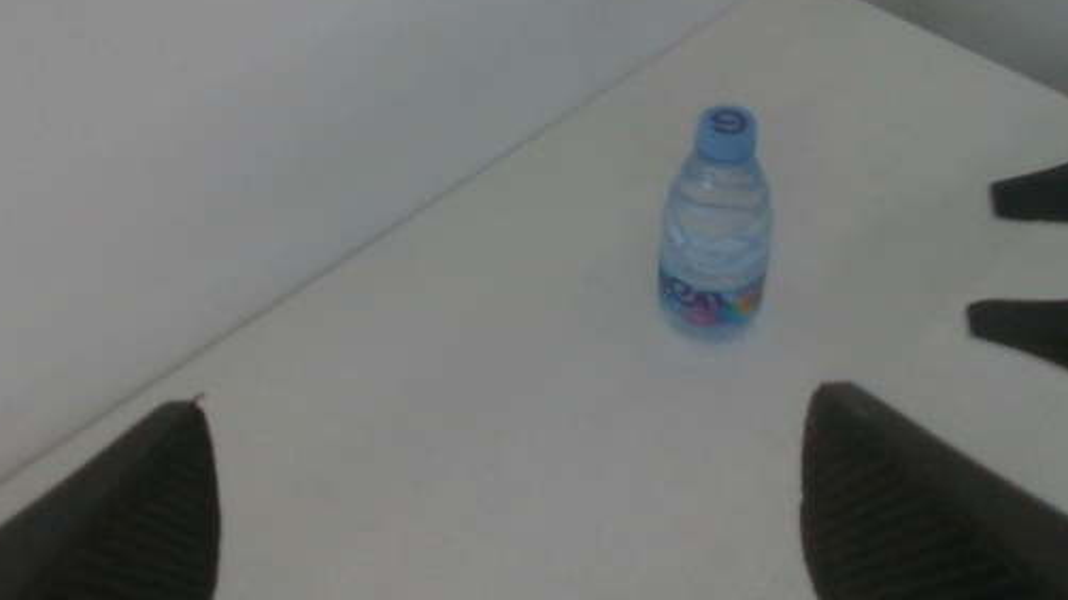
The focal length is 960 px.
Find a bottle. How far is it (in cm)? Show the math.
Location: (713, 250)
Endpoints: (665, 210), (771, 220)
Span in the image = √((771 − 665)² + (220 − 210)²) = 106 px
Physical span ≈ 6.1 cm
Distance = focal length × physical span / span in the image = 960 × 6.1 / 106 = 55.2 cm
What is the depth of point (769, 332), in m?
0.630
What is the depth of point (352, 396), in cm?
65.5
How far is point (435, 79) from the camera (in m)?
0.681
